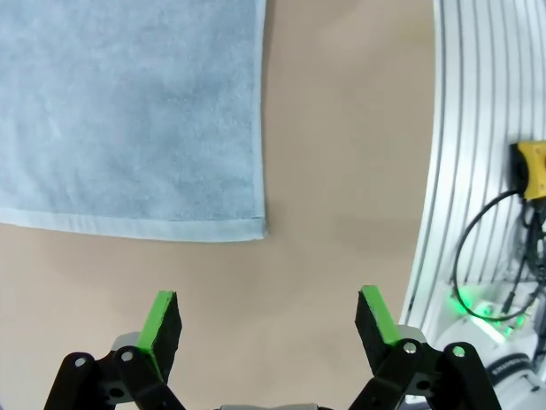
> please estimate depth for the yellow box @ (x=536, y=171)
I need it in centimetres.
The depth is 32.7 cm.
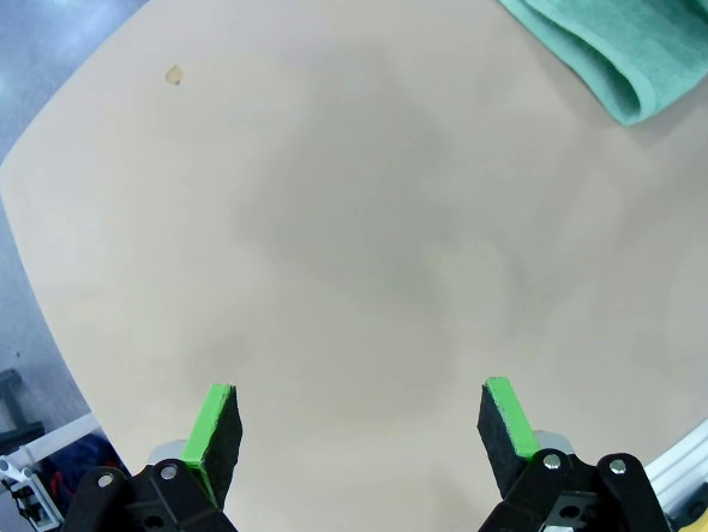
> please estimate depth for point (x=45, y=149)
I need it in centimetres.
The depth is 35.7 cm.
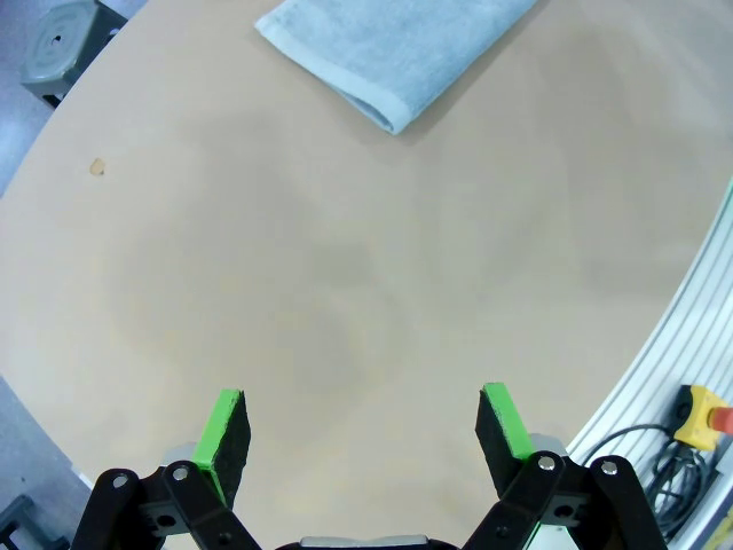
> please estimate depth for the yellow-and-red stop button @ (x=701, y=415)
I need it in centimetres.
The depth is 40.9 cm.
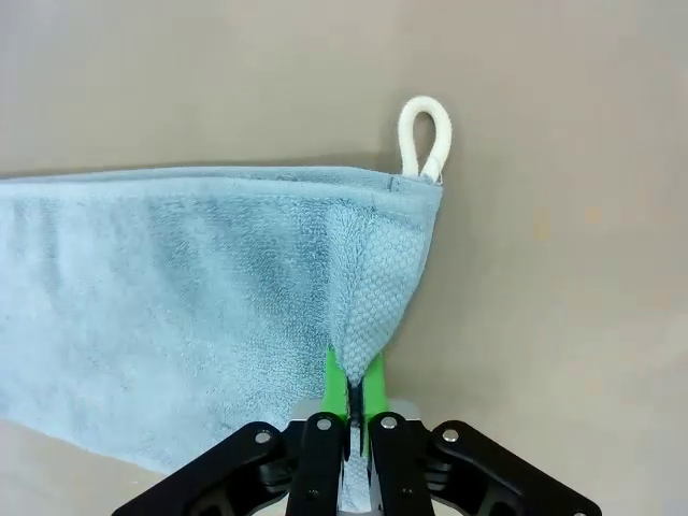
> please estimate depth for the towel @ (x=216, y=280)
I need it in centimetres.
The depth is 14.5 cm.
